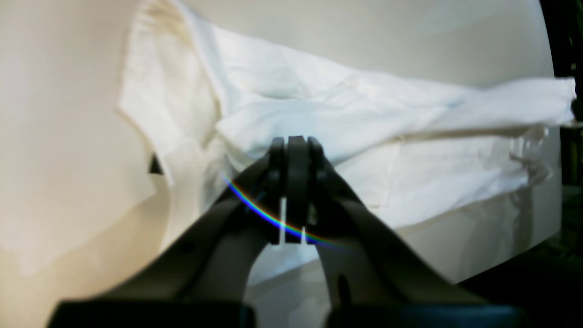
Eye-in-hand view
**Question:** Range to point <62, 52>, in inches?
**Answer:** about 6.0 in

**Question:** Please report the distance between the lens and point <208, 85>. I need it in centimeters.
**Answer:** about 18.1 cm

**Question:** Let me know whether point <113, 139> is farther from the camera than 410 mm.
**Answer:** no

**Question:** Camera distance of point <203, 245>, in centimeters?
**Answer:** about 6.4 cm

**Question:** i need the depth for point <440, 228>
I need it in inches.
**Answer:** about 12.4 in

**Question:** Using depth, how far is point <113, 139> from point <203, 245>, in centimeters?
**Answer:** about 14.8 cm

